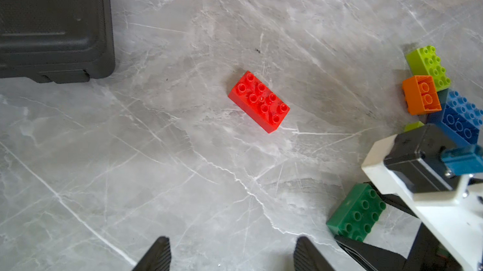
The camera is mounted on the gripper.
How far sideways must you move the gripper to be aligned with the loose red brick? Write numbers in words. Answer: Right by three centimetres.
Along the gripper's forward direction, how far do the fingertips have left to the loose red brick? Write numbers in words. Answer: Sixteen centimetres.
